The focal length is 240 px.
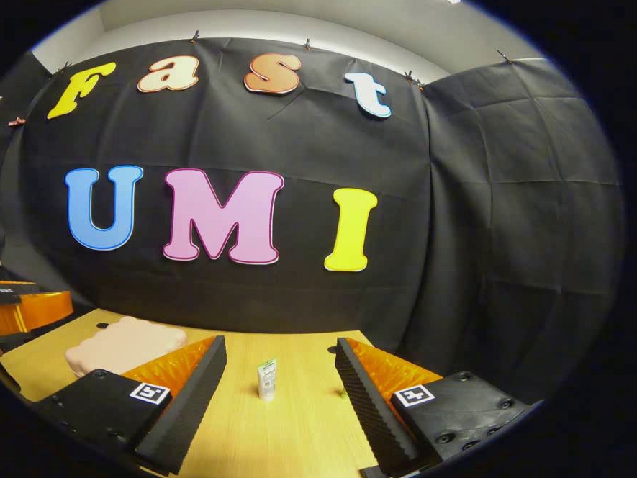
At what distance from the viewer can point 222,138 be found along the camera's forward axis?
61.2 centimetres

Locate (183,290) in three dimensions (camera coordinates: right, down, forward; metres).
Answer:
(-0.439, 0.198, 0.654)

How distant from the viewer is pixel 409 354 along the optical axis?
83.7 centimetres

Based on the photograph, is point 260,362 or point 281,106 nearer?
point 260,362

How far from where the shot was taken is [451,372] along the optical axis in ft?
2.19

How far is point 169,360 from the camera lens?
0.09m

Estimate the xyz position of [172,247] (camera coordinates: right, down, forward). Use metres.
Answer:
(-0.445, 0.030, 0.608)

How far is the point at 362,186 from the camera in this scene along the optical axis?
76.5 centimetres

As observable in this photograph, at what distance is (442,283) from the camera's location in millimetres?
795

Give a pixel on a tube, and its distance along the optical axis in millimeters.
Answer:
(266, 379), 392 millimeters

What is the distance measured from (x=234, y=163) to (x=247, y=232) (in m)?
0.25

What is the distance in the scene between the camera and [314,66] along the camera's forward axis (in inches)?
27.81

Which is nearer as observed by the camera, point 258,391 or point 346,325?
point 258,391

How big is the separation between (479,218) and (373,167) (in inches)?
17.75

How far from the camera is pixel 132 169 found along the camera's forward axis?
520 millimetres

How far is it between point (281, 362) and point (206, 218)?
545mm

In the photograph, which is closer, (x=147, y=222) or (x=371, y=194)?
(x=147, y=222)

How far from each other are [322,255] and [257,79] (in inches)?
30.48
